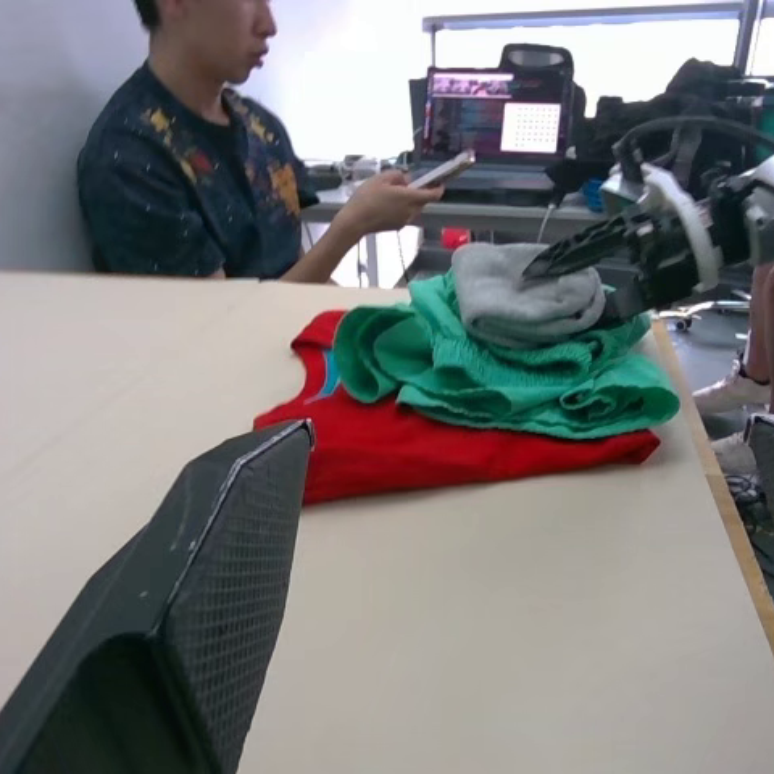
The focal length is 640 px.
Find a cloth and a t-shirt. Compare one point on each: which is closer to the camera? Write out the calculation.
Cloth: pixel (508, 310), depth ≈ 42.3 cm
T-shirt: pixel (186, 194), depth ≈ 84.6 cm
Depths: 42.3 < 84.6
Answer: cloth
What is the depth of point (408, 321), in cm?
45.2
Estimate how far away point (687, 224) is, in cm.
37.8
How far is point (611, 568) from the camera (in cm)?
29.2
